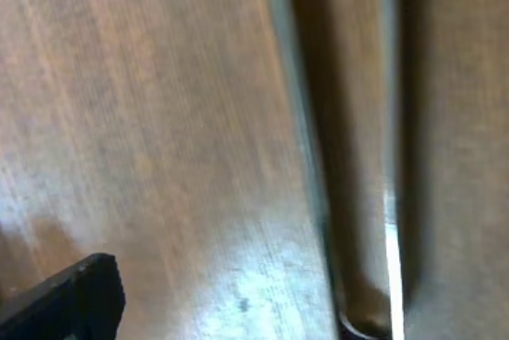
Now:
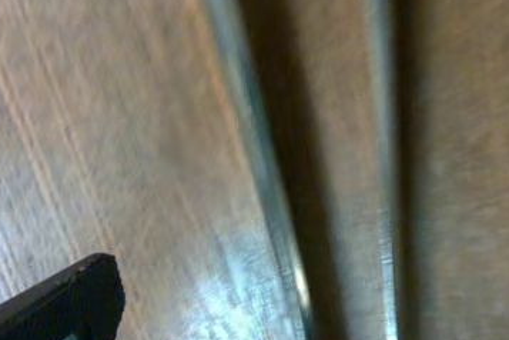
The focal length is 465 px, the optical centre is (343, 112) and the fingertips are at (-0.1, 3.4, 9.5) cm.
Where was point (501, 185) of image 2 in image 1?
[490, 102]
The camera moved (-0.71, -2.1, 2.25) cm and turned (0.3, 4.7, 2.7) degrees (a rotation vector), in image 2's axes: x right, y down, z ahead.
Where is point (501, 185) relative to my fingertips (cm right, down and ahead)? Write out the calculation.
In image 1: (490, 102)
Lens distortion: small
Corrected for the turn = (490, 102) rotated by (-0.3, -4.7, -2.7) degrees = (448, 99)
Parallax in y = 99 - 185 = -86 px
Pixels from centre = 99 - 112 = -13 px
Depth = (focal length × move down - pixels from centre × move ahead) / parallax = (465 × (-2.1) - (-13) × 2.25) / (-86) = (-976.5 - (-29.25)) / (-86) = -947.25 / (-86) = 11.0 cm
Right of the camera = (x - centre x) × depth / focal length = (501 - 343) × 11.0 / 465 = 3.7 cm
Down from the camera = (y - centre y) × depth / focal length = (185 - 112) × 11.0 / 465 = 1.7 cm
From the fingertips = (right, down, depth) - fingertips = (3.7, 1.7, 11.0) - (-0.1, 3.4, 9.5) = (3.8, -1.7, 1.5) cm
Between the fingers? no
